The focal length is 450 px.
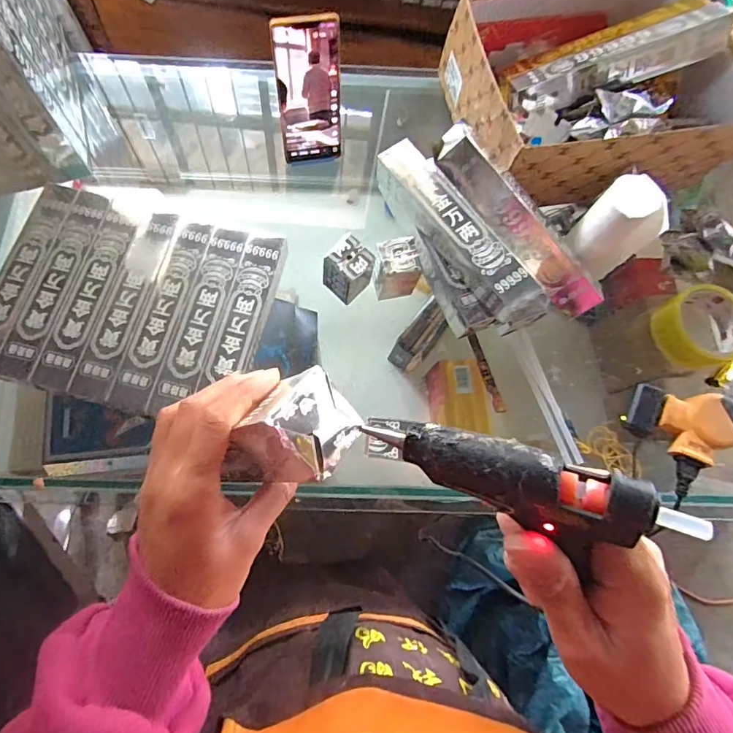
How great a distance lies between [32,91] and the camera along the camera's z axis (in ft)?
1.375

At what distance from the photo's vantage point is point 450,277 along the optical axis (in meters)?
0.513

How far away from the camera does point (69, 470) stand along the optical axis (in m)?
0.563

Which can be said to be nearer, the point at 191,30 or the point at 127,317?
the point at 127,317

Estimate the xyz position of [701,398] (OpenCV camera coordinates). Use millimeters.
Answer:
(355, 33, 520)

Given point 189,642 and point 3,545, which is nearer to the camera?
point 189,642

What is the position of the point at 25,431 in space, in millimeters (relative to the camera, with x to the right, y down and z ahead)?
(-482, 91, 595)

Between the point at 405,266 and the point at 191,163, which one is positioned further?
the point at 191,163

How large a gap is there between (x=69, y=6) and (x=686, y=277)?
170.7 cm

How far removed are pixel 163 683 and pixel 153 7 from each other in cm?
160.6

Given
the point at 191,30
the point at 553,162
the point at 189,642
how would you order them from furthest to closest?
the point at 191,30 > the point at 553,162 > the point at 189,642

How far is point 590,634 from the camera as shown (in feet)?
0.691

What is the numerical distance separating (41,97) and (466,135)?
0.445 meters

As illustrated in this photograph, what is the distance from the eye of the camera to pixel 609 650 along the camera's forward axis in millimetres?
210

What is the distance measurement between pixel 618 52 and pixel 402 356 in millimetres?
451

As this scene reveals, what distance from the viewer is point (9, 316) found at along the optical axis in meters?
0.435

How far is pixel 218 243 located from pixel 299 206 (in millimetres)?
361

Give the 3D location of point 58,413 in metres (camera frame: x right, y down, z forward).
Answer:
(-0.399, 0.060, 0.549)

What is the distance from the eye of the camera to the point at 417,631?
43.0 cm

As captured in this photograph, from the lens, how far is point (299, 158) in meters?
0.565

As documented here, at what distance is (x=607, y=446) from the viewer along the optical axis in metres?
0.521

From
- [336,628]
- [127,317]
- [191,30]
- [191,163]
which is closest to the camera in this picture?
[336,628]

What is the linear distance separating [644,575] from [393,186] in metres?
0.434
